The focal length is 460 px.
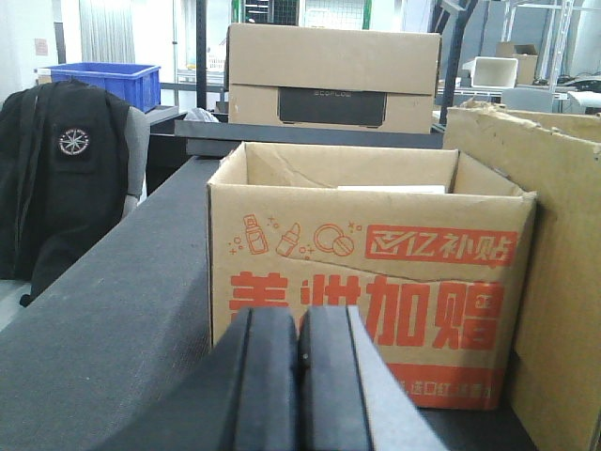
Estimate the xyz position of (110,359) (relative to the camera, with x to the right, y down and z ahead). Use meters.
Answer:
(-0.142, 0.122, 0.371)

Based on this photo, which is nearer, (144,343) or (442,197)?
(442,197)

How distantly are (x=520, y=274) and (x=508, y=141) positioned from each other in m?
0.097

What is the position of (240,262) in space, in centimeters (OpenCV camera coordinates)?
(-3.1, 3.7, 29.7)

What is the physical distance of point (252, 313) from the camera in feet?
0.324

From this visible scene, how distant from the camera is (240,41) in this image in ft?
3.524

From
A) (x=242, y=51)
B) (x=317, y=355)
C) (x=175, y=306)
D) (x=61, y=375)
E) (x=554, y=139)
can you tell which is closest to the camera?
(x=317, y=355)

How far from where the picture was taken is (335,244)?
308mm

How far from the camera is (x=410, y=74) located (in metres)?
1.099

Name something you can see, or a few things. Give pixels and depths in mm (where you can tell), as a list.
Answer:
- black jacket (66,178): 1351 mm
- blue bin (104,80)
- closed carton (332,76): 1089 mm

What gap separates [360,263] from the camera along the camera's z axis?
0.956ft

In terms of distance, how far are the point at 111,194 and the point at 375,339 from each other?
1.220 m

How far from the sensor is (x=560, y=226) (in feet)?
0.878

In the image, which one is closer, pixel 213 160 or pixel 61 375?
pixel 61 375

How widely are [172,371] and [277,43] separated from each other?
876 mm

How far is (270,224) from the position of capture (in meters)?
0.294

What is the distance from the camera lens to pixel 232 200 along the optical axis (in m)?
0.294

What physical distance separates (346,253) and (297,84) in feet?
2.871
